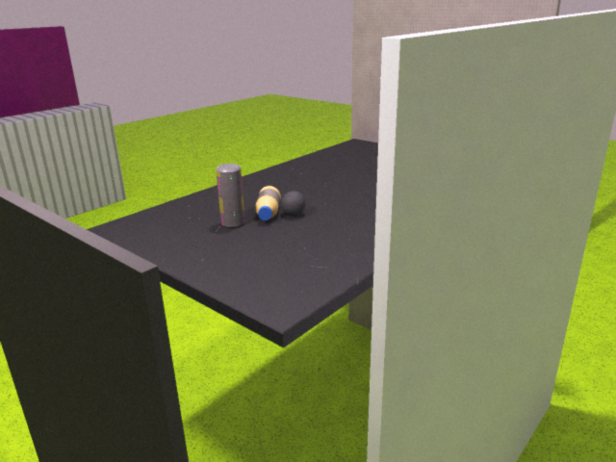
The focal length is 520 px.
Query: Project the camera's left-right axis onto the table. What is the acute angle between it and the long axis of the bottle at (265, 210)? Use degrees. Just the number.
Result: 88
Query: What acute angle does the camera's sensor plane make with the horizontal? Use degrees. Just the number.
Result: 66
